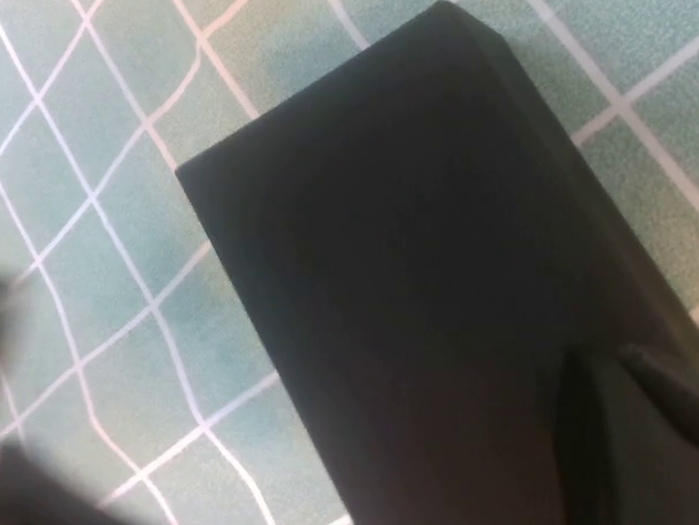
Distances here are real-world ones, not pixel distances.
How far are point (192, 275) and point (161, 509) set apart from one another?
8.6 centimetres

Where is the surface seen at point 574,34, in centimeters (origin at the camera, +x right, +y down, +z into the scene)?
(5.5, -5.6, 17.2)

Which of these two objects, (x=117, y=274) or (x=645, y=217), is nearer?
(x=645, y=217)

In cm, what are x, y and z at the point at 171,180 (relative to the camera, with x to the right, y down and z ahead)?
(-6.2, -2.9, 24.3)

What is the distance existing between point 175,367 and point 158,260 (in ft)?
0.125

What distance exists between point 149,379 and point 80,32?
13.4cm

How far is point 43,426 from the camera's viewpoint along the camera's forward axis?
28.3cm

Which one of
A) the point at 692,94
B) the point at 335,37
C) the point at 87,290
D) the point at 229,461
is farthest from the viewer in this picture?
the point at 87,290

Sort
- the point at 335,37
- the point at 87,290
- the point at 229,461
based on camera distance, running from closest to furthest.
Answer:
1. the point at 335,37
2. the point at 229,461
3. the point at 87,290

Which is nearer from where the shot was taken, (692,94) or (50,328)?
(692,94)

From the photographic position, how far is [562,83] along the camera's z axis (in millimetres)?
174

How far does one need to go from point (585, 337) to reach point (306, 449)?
0.369ft

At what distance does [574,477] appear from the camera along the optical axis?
0.108 metres

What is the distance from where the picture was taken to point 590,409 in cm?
9.8

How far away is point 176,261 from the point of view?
0.798 feet

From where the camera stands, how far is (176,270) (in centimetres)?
24.3

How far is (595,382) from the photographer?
0.330 ft

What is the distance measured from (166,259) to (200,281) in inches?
0.68

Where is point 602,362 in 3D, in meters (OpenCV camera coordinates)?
(0.039, 0.015, 0.108)

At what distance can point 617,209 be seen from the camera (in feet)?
0.531

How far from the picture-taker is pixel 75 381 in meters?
0.272
